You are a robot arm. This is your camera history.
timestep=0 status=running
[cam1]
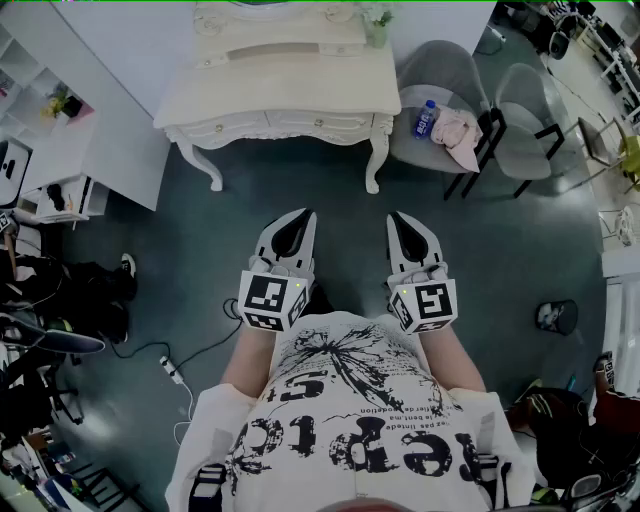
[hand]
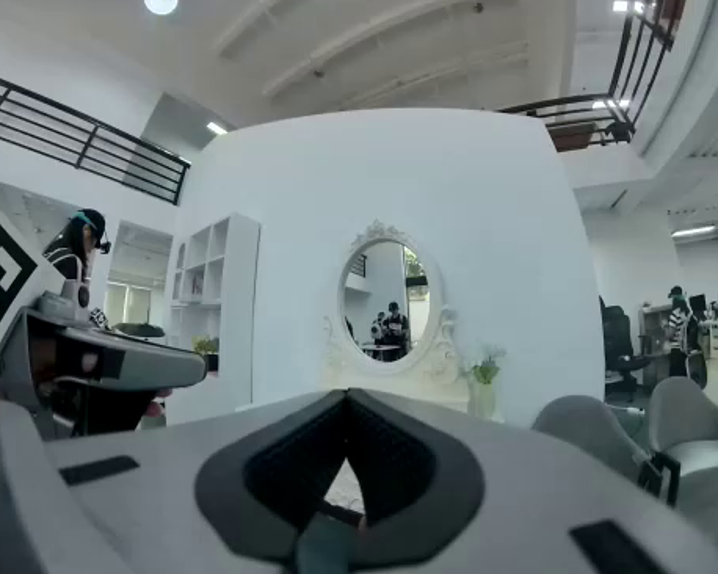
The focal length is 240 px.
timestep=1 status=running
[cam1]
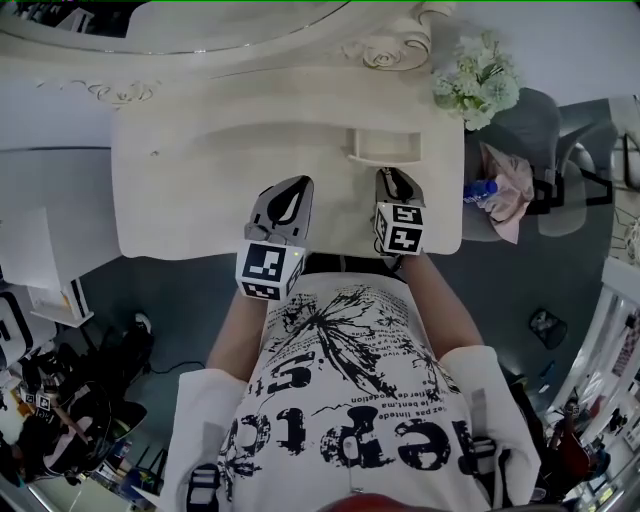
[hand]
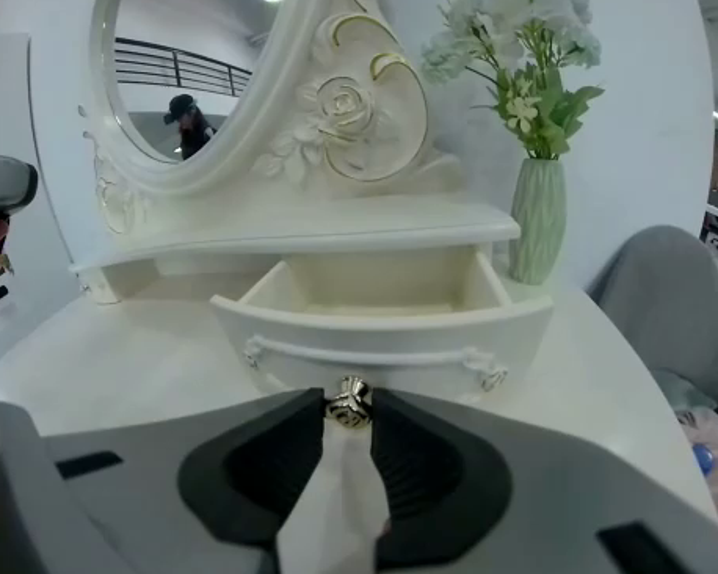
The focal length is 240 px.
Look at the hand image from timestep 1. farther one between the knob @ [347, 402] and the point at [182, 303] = point at [182, 303]
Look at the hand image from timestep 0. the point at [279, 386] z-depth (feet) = 4.4
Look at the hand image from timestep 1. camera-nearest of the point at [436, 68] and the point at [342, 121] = point at [436, 68]
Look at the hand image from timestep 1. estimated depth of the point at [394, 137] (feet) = 0.7
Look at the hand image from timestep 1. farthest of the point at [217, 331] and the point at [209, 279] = point at [209, 279]
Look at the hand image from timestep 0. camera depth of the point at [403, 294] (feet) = 3.5
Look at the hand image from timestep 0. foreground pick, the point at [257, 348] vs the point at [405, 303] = point at [405, 303]
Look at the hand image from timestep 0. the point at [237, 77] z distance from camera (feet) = 11.7
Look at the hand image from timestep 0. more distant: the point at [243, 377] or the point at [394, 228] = point at [243, 377]
